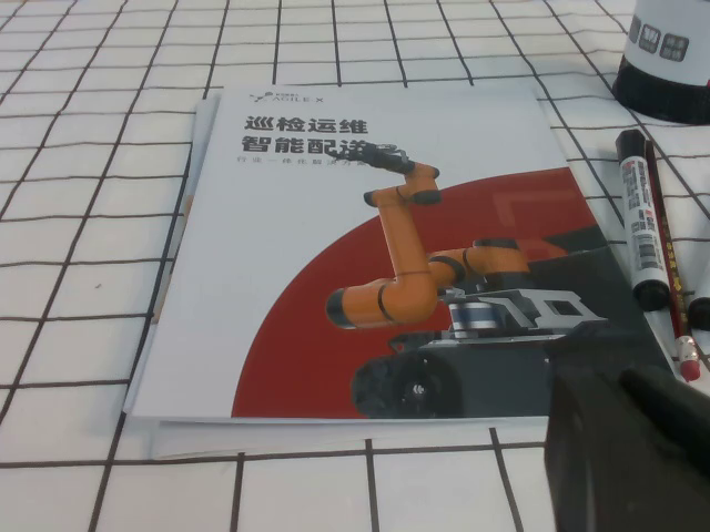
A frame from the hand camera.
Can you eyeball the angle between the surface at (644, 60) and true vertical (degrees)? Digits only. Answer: 2
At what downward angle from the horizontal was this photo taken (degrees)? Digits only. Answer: 40
